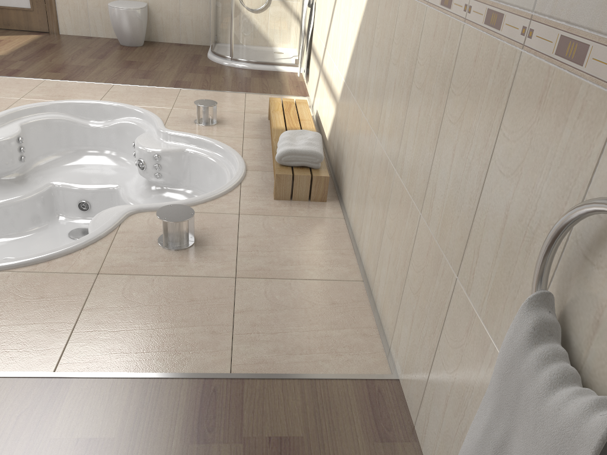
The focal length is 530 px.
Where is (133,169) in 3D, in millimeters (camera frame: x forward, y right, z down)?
(3590, -1164, -399)

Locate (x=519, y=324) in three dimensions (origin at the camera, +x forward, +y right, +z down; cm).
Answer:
(80, 33, 15)

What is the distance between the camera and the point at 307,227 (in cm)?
236

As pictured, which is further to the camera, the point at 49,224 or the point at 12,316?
the point at 49,224

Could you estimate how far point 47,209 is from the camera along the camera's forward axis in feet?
11.0

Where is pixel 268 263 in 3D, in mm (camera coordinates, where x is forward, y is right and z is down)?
(2078, -139, 144)

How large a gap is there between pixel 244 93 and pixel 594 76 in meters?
3.59

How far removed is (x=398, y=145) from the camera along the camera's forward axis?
1697 mm

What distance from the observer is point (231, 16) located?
15.3 ft

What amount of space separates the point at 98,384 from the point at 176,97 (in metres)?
2.81

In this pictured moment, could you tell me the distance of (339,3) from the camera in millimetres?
2951

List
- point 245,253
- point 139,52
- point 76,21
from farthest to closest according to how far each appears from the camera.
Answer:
point 76,21, point 139,52, point 245,253

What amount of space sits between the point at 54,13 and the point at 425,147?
16.8 ft

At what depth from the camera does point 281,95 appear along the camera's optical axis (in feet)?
13.7

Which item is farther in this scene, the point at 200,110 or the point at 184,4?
the point at 184,4

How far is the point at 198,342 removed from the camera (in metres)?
1.66

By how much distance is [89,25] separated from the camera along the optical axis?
17.6 ft

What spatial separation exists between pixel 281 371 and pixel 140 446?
1.47 feet

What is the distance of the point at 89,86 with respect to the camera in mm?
3908

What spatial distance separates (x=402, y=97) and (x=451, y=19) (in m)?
0.40

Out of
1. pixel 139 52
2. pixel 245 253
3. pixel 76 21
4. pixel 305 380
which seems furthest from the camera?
pixel 76 21

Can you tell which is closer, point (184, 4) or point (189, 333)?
point (189, 333)

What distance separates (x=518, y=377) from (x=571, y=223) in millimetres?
244
